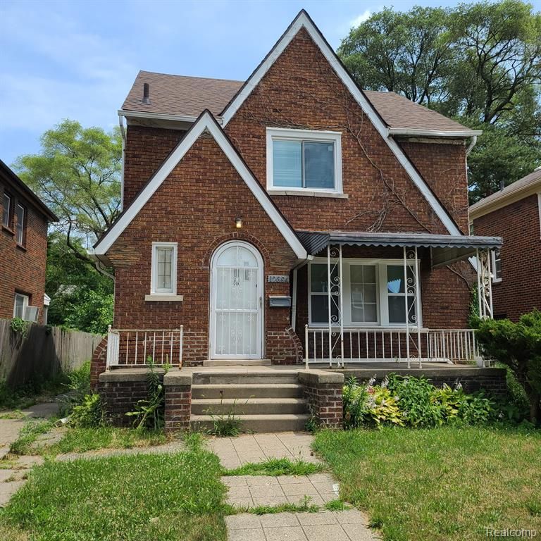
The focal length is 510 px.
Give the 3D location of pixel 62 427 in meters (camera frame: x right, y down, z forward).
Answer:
(-3.25, 2.46, 7.93)

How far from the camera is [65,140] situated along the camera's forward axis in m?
34.8

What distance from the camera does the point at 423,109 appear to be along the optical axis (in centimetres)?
1548

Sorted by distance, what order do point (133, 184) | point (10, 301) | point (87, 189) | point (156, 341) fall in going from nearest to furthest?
point (156, 341), point (133, 184), point (10, 301), point (87, 189)

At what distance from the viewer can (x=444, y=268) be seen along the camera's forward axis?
12562 mm

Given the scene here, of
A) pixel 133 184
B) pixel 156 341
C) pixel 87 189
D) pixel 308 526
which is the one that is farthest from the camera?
pixel 87 189

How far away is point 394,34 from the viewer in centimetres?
3406

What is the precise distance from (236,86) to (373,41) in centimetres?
2310

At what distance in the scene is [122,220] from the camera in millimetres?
9859

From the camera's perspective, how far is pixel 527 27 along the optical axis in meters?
29.9

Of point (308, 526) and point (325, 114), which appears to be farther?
point (325, 114)

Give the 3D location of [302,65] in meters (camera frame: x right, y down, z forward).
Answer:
(0.79, -5.06, 12.53)

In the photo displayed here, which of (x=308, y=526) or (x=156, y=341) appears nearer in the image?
(x=308, y=526)

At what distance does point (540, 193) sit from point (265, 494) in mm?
16433

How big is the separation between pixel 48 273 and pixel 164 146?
2618 centimetres

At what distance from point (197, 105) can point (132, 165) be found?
257 cm

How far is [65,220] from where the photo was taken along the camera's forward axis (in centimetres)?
3497

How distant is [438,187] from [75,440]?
1061cm

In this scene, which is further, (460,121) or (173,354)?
(460,121)

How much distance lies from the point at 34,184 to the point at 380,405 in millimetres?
32669

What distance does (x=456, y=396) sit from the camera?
8625 mm

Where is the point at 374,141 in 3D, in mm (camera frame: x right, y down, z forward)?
(2569, -3179, 12562)

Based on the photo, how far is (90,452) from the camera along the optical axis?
6.55 m
